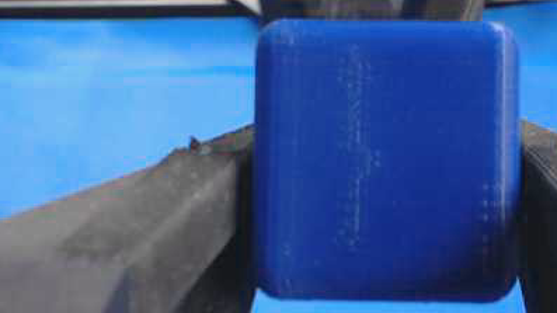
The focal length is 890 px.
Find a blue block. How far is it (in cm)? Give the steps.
Position in the image: (387, 174)
Opposite edges: (256, 158), (519, 163)
Apparent size = √((519 - 256)² + (163 - 158)²) = 263 px
Real size ≈ 4.1 cm
Distance from the camera = focal length × real size / apparent size = 890 × 4.1 / 263 = 13.9 cm
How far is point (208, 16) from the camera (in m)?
0.662
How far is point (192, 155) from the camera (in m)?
0.136
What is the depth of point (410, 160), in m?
0.138
